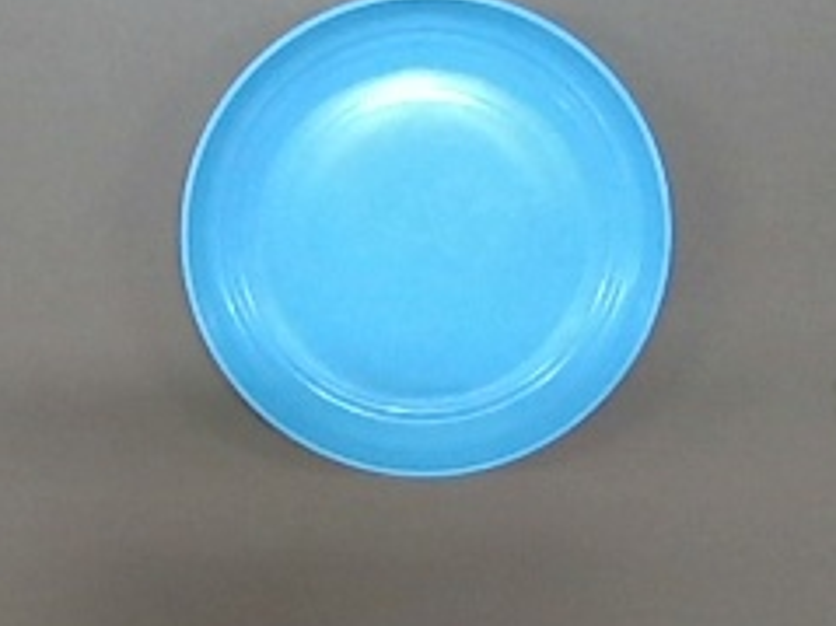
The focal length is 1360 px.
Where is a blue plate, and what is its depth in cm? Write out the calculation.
Location: (424, 243)
Endpoints: (183, 232), (669, 232)
Span in pixels = 669 - 183 = 486 px
Physical span ≈ 19.6 cm
Depth = focal length · physical span / span in pixels = 1360 · 19.6 / 486 = 54.8 cm
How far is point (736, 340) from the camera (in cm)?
58.0
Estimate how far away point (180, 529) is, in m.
0.600
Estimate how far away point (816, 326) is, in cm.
57.9
